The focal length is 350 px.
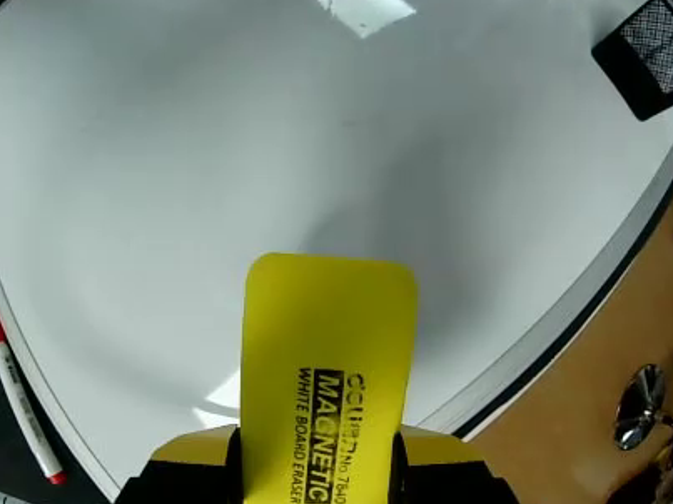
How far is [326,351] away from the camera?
0.312 feet

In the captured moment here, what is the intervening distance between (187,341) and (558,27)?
0.342 meters

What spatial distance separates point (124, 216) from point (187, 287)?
5.7cm

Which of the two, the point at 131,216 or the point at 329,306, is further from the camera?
the point at 131,216

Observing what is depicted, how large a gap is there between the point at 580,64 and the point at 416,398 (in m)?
0.266

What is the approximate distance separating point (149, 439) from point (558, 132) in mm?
309

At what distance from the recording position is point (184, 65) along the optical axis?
179 mm

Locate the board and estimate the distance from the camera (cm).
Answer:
(276, 89), 17.9 cm

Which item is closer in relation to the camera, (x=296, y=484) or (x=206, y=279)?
(x=296, y=484)

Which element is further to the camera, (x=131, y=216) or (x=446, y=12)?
(x=446, y=12)

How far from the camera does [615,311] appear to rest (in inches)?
7.37

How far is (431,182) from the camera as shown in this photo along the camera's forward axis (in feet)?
0.580

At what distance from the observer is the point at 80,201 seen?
0.168m

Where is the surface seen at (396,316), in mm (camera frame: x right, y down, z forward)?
(17, 18, 98)

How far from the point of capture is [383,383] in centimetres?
9.6

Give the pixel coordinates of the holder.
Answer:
(658, 52)

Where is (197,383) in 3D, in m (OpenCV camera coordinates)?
(-0.071, 0.067, 0.162)

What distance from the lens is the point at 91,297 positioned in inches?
6.41

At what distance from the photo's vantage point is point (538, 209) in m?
0.179

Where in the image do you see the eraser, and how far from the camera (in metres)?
(324,404), 0.094 metres
